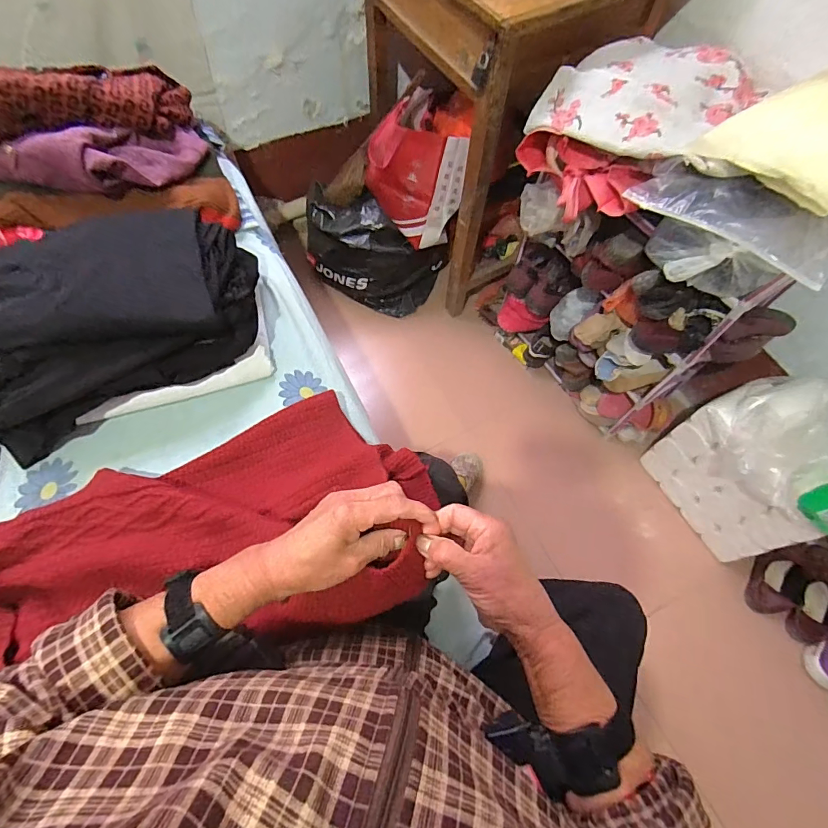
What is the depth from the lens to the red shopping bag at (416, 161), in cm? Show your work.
Edge pixels: (416, 92), (415, 249)
True size across the view ≈ 39.7 cm
Size in the image = √((416 - 415)² + (249 - 92)²) = 157 px
Focal length ≈ 440 px
Depth = focal length · true size / size in the image = 440 · 39.7 / 157 = 111.3 cm
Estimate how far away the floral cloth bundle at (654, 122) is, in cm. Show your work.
Edge pixels: (563, 217), (740, 61)
True size across the view ≈ 40.5 cm
Size in the image = √((740 - 563)² + (217 - 61)²) = 236 px
Depth = focal length · true size / size in the image = 440 · 40.5 / 236 = 75.5 cm
